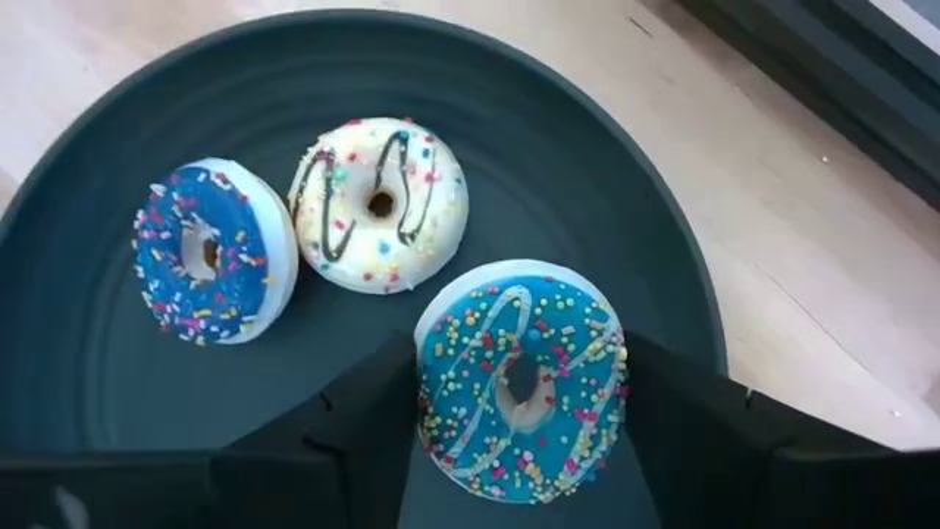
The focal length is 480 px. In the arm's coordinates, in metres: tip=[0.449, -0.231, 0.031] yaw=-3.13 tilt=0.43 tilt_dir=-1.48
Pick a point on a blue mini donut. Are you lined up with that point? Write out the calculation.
Blue mini donut: pixel (520, 450)
Spot straight below the gripper: (518, 349)
Gap right in the image ≈ -0.001 m
Gap up in the image ≈ -0.019 m
Image right, in the arm's axes = (cos(yaw), sin(yaw)) = (cos(-3.13), sin(-3.13)) = (-1.000, -0.012)
Image up, in the arm's axes = (-sin(yaw), cos(yaw)) = (0.012, -1.000)
Move = gap right × image right + gap up × image up = -0.001 × (-1.000, -0.012) + (-0.019) × (0.012, -1.000) = (0.001, 0.019) m
Goal = tip + move = (0.449, -0.231) + (0.001, 0.019) = (0.450, -0.212) m
Distance to move = √(0.001² + 0.019²) = 0.019 m
Lined up (within 0.02 m)? 0.019 < 0.02, so yes
